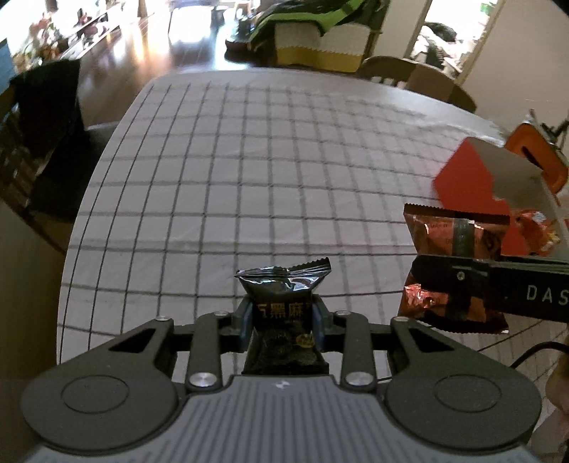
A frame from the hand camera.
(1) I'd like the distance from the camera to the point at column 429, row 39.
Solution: 2305 mm.
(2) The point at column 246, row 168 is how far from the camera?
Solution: 342 mm.
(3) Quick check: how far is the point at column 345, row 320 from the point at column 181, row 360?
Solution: 186 mm.
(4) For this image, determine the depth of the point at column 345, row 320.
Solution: 99 mm.
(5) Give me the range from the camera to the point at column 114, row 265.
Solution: 250 mm.
